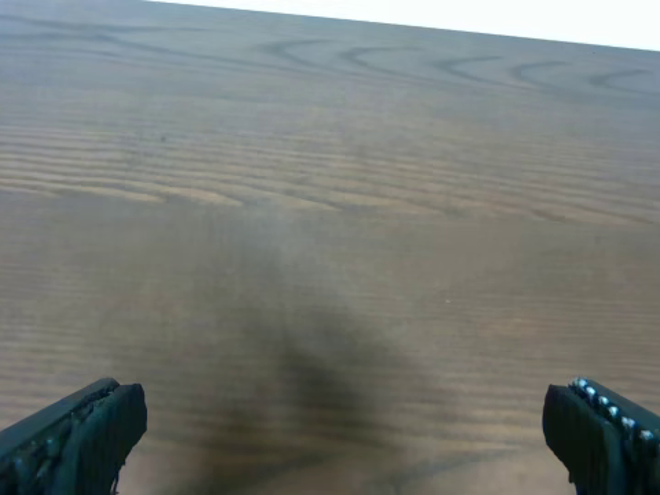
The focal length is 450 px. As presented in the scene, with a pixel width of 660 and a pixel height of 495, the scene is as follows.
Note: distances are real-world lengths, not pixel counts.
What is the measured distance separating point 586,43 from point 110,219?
0.632 meters

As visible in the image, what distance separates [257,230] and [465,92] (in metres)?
0.296

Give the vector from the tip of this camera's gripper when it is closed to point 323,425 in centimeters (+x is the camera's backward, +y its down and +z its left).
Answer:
(-15.0, 6.4, 0.6)

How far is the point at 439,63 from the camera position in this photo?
51.9 centimetres

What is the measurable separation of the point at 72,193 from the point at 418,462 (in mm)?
303

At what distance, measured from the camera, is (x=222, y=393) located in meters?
0.252

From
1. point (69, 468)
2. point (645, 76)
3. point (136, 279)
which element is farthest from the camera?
point (645, 76)

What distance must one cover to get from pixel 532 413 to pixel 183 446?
19.7 centimetres

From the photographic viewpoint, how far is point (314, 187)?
1.194 ft

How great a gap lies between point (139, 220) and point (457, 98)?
341 millimetres

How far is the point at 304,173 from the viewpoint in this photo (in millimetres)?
374

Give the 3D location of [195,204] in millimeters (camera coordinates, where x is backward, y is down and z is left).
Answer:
(-342, -33, 101)

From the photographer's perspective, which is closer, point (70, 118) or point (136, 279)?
point (136, 279)

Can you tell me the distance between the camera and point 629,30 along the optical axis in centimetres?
58.6

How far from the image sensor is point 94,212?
1.077ft

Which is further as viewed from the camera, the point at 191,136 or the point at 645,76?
the point at 645,76

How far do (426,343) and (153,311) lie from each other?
0.566 ft

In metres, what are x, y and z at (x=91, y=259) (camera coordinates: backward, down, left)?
(-0.302, 0.008, 0.158)

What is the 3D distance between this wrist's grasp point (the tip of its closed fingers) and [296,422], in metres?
0.164

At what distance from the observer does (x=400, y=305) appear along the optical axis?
0.298m

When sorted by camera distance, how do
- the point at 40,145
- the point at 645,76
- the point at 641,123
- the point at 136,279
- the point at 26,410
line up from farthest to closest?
the point at 645,76, the point at 641,123, the point at 40,145, the point at 136,279, the point at 26,410

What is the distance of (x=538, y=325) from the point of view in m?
0.297

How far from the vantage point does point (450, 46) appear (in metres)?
0.551

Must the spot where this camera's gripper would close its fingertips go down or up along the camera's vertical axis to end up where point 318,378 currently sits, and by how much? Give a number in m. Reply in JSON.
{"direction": "down", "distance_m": 0.043}

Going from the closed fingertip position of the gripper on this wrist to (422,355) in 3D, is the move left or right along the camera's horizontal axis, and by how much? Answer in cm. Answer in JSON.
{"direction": "right", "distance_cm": 5.5}

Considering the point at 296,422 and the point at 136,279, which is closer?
the point at 296,422

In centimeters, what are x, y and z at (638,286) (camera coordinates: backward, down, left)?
(-32.6, 3.0, -23.4)
